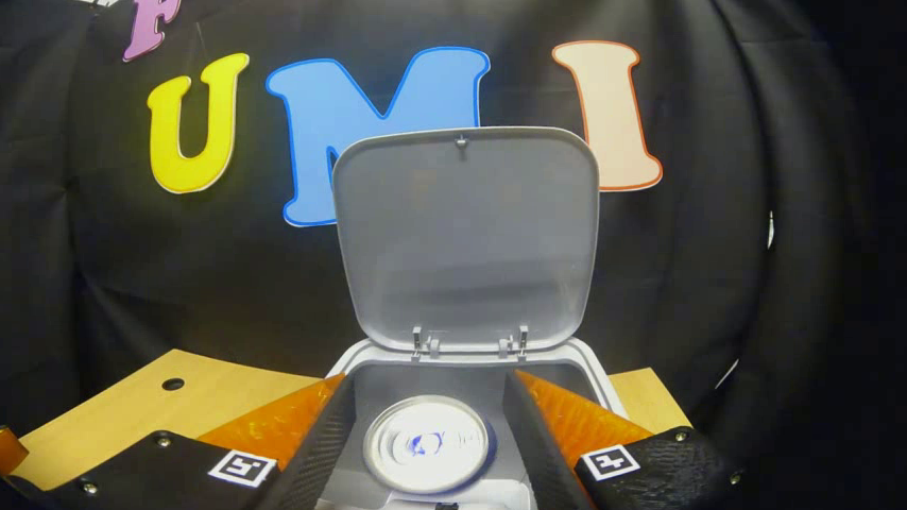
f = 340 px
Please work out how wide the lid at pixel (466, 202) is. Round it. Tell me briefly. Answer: The lid at pixel (466, 202) is roughly 20 centimetres across.
